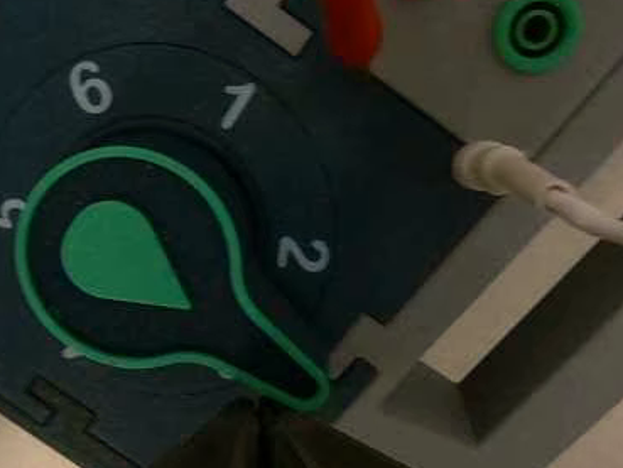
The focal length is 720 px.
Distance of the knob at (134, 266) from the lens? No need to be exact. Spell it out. One hundred twenty-four millimetres.
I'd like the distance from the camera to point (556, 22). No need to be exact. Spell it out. One hundred thirty-two millimetres.
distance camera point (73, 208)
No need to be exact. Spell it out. One hundred twenty-four millimetres.
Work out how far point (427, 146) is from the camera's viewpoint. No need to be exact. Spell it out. One hundred thirty-eight millimetres.
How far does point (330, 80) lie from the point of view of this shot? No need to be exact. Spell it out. One hundred thirty-six millimetres.
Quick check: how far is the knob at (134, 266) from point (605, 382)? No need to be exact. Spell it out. Ninety-six millimetres.
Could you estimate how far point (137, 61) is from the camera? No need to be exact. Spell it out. One hundred thirty-six millimetres.
